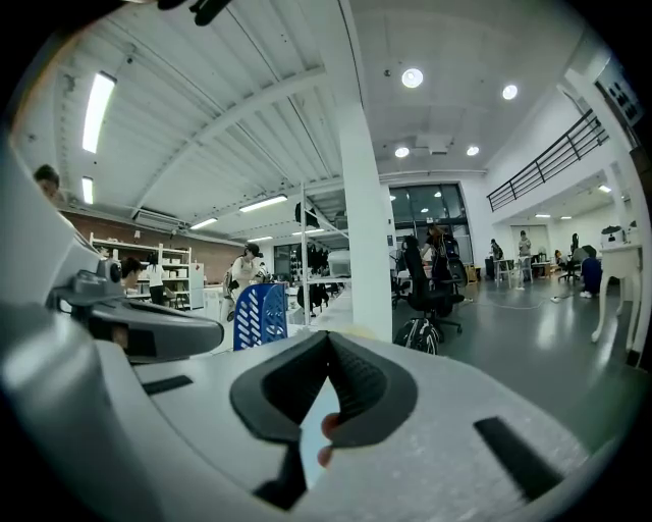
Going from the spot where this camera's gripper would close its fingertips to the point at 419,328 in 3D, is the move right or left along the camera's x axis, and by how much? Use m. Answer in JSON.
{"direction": "right", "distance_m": 0.618}

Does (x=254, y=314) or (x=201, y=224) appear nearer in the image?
(x=254, y=314)

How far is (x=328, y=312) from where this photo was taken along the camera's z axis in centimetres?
174.9

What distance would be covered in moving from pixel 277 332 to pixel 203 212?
5.060 meters

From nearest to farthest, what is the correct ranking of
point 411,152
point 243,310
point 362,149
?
point 243,310, point 362,149, point 411,152

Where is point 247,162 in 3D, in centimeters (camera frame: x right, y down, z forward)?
(-133.8, -156.0, 215.4)

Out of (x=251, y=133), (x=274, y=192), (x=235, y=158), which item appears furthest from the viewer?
(x=274, y=192)

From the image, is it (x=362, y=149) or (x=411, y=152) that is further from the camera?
(x=411, y=152)

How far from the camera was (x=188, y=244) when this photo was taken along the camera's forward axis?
4.320 metres

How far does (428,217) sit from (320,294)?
646.4 cm

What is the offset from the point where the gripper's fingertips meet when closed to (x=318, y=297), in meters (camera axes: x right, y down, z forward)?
(-0.095, 0.394, 1.550)

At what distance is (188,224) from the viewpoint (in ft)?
13.202

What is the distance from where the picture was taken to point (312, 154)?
2184 mm

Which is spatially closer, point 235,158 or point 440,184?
point 235,158

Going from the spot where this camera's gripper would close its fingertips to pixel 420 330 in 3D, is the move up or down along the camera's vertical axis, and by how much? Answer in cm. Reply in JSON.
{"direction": "down", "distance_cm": 44.1}

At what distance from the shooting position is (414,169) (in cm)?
556.1

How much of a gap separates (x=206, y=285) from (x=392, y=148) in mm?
8677

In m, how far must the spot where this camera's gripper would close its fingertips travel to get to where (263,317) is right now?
0.263

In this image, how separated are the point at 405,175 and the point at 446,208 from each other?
2324mm

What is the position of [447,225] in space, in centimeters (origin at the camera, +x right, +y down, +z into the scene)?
(517.1, -132.4, 559.0)

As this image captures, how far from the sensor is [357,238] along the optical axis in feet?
3.379

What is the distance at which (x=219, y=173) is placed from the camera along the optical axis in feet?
7.472

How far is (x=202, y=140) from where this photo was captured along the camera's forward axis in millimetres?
1316

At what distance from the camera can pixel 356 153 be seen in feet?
3.541

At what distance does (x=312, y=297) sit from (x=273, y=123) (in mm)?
2137

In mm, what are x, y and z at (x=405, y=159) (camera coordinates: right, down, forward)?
(3262, -4044, 5393)

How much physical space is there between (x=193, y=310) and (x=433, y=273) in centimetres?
633.9
